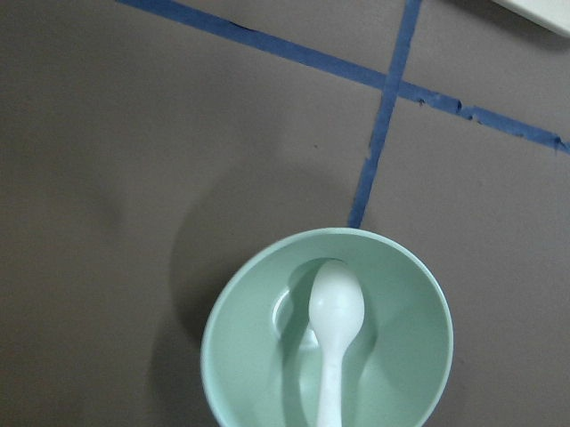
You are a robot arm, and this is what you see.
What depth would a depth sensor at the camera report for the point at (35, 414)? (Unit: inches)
9.6 in
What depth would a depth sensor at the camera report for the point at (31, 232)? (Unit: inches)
9.4 in
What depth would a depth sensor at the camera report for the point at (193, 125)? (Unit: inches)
9.7 in
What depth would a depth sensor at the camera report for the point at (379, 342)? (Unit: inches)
10.1 in
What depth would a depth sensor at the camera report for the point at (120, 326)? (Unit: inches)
9.8 in
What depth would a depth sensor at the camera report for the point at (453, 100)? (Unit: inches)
10.9 in
